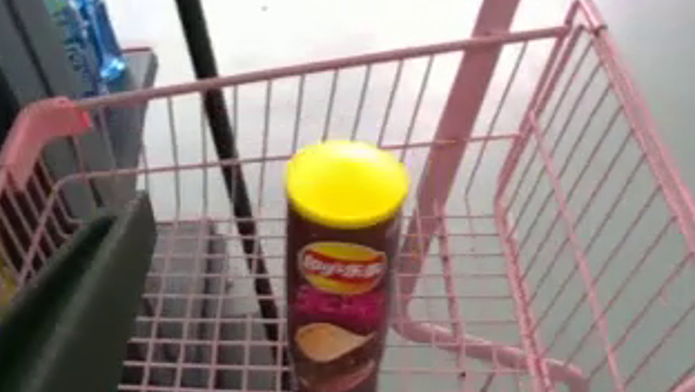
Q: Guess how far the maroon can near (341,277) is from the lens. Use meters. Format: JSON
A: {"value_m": 0.412}
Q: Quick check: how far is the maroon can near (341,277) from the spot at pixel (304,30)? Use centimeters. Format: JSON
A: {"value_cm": 175.1}
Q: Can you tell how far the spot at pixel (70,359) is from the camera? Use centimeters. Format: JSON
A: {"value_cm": 9.2}
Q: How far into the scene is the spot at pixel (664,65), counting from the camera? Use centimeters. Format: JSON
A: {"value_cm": 186.0}
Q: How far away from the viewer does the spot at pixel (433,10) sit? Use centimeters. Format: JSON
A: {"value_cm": 211.4}
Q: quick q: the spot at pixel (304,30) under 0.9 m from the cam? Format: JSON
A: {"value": false}
